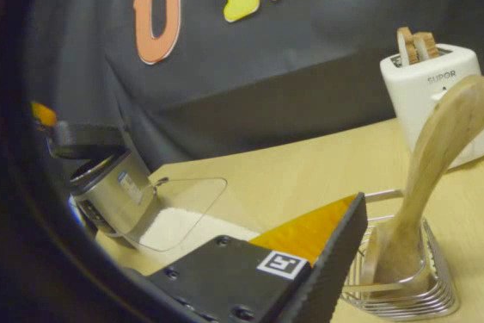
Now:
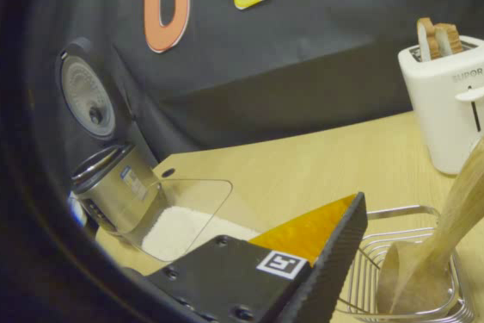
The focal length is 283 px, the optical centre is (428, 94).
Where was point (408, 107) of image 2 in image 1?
[391, 112]
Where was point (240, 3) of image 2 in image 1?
[229, 16]
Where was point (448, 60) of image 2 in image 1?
[424, 64]
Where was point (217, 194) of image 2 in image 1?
[212, 194]
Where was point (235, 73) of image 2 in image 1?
[225, 84]
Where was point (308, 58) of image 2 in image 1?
[295, 68]
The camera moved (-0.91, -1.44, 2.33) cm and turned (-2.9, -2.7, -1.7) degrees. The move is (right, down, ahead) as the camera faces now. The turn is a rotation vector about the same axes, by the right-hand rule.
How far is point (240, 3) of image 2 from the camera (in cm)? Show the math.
In image 1: (229, 16)
Lens distortion: too large to triangulate
Estimated depth ≈ 50.9 cm
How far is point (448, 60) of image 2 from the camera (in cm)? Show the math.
In image 1: (424, 64)
Lens distortion: too large to triangulate
Estimated depth ≈ 31.4 cm
